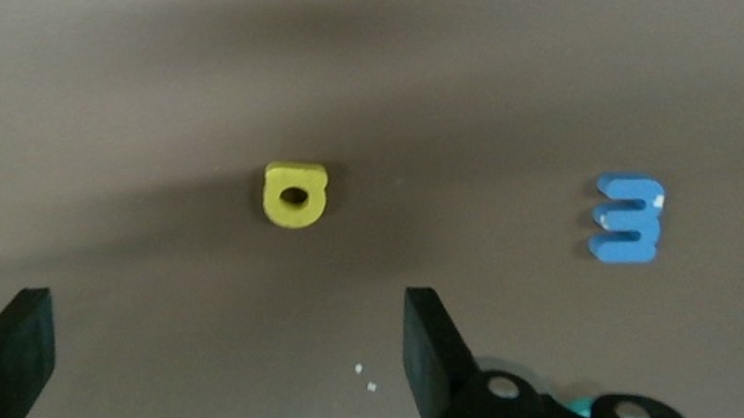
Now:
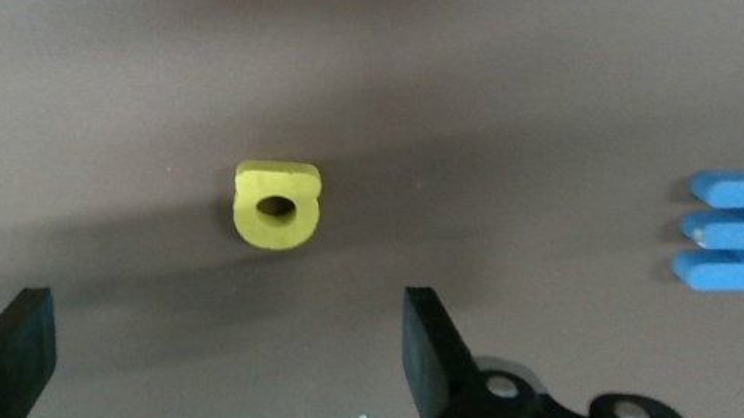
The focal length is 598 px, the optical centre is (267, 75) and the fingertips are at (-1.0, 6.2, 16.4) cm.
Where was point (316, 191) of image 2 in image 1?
[323, 183]
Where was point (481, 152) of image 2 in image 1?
[444, 154]
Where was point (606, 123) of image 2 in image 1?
[532, 134]
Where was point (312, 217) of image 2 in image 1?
[321, 203]
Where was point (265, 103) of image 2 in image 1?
[288, 118]
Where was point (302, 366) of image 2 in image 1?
[311, 322]
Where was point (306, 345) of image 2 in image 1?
[315, 304]
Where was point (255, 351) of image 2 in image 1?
[276, 308]
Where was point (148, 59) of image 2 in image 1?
[204, 87]
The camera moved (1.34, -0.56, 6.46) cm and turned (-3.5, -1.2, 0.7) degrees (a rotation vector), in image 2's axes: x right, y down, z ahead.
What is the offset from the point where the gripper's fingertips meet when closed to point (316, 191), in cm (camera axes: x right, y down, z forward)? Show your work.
Same point in image 1: (323, 183)
Lens distortion: small
Corrected for the turn = (323, 183) rotated by (3.5, 1.2, -0.7) degrees = (336, 145)
Shift in y = 145 - 191 = -46 px
Pixels from centre = 145 - 75 = 70 px
Depth = (focal length * move down - pixels from centre * move ahead) / shift = (598 * (-0.56) - 70 * 6.46) / (-46) = (-334.88 - 452.2) / (-46) = -787.08 / (-46) = 17.1 cm
Right of the camera = (x - centre x) * depth / focal length = (316 - 267) * 17.1 / 598 = 1.4 cm
Down from the camera = (y - centre y) * depth / focal length = (191 - 75) * 17.1 / 598 = 3.3 cm
Offset = (right, down, depth) - fingertips = (1.4, 3.3, 17.1) - (-1.0, 6.2, 16.4) = (2.4, -2.9, 0.7) cm
Would closing now pinch that exact spot? no
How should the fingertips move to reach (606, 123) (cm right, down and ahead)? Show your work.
Same point in image 1: (532, 134)
Lens distortion: small
Corrected for the turn = (532, 134) rotated by (3.5, 1.2, -0.7) degrees = (547, 94)
Shift in x = 547 - 606 = -59 px
Pixels from centre = 547 - 267 = 280 px
Depth = (focal length * move right - pixels from centre * move ahead) / shift = (598 * 1.34 - 280 * 6.46) / (-59) = (801.32 - 1808.8) / (-59) = -1007.48 / (-59) = 17.1 cm
Right of the camera = (x - centre x) * depth / focal length = (606 - 267) * 17.1 / 598 = 9.7 cm
Down from the camera = (y - centre y) * depth / focal length = (123 - 75) * 17.1 / 598 = 1.4 cm
Offset = (right, down, depth) - fingertips = (9.7, 1.4, 17.1) - (-1.0, 6.2, 16.4) = (10.7, -4.8, 0.7) cm
Would closing now pinch that exact spot? no
